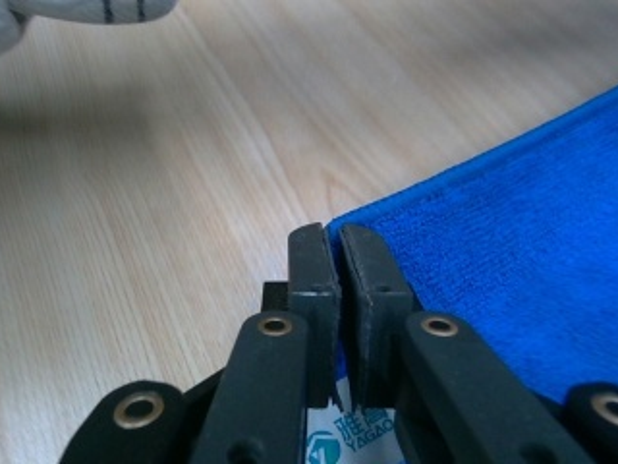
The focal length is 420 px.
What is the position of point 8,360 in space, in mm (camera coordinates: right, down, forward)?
(-89, 38, 120)

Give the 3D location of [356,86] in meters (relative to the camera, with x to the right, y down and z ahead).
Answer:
(0.019, -0.060, 0.174)

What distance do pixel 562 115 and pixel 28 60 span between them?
226 mm

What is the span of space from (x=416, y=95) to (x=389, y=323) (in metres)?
0.12

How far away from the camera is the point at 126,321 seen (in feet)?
0.41

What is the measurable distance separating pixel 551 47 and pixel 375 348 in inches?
6.92

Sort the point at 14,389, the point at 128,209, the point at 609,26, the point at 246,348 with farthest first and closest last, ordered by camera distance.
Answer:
the point at 609,26 > the point at 128,209 > the point at 14,389 > the point at 246,348

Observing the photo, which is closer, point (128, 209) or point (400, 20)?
point (128, 209)

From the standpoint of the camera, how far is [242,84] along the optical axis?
17.4 cm

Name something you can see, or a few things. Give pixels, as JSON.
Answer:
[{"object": "blue cloth", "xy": [564, 221]}]

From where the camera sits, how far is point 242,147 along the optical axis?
0.16m

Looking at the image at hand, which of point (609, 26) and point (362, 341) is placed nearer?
point (362, 341)

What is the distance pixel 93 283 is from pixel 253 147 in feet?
0.24

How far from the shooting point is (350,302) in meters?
0.08

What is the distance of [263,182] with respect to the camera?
0.15 meters

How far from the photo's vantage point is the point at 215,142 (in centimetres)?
15.9

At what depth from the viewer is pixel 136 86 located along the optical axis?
17.3 cm

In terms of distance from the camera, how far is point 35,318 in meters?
0.13
